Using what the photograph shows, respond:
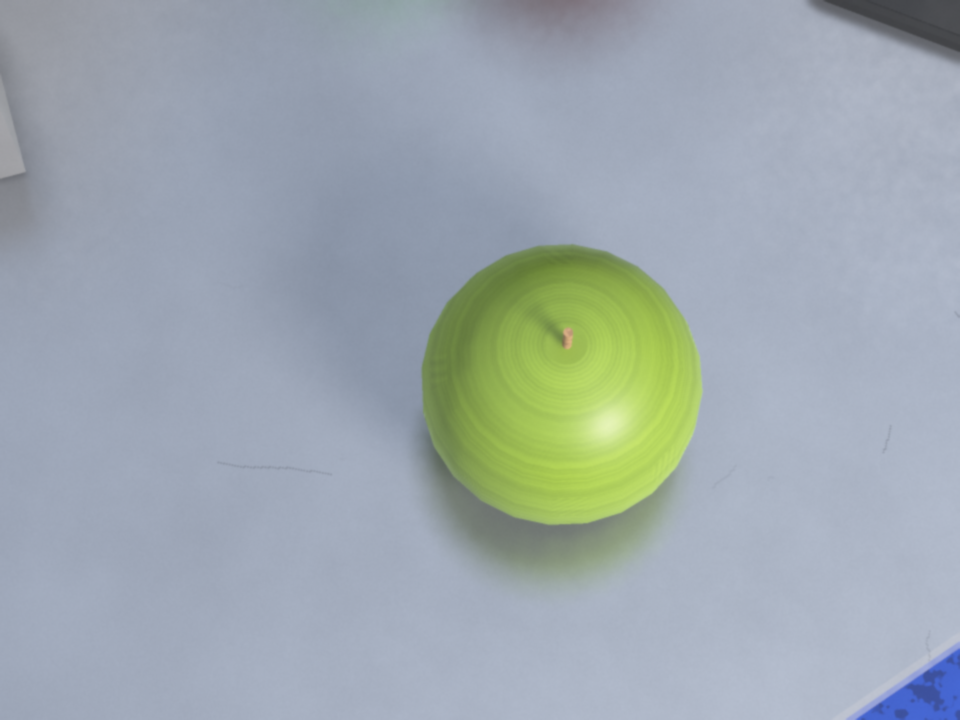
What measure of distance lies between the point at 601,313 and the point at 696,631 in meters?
0.103

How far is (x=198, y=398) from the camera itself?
760mm

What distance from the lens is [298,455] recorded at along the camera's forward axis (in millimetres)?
755

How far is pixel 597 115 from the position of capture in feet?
2.586

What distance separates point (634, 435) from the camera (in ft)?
2.278

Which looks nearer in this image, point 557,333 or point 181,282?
point 557,333

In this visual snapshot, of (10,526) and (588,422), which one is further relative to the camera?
(10,526)

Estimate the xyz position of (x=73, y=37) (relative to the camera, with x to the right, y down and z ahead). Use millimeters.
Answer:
(-123, -97, 794)

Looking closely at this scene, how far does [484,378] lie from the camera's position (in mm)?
694

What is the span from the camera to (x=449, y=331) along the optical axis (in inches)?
27.83

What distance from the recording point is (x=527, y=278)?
2.305ft

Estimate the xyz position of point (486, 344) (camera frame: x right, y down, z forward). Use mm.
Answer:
(2, -4, 696)

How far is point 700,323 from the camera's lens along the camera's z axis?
0.769 metres

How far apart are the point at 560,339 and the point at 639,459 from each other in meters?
0.039

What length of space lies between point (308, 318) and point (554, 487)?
109 millimetres

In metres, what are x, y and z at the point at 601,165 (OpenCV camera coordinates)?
(0.036, -0.058, 0.783)

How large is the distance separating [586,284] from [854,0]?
0.503 ft

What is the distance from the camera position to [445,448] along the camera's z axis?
71.2 centimetres

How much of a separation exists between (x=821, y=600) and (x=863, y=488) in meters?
0.035

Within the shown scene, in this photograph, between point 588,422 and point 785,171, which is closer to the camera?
point 588,422

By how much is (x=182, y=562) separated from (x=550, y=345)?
13.1 cm
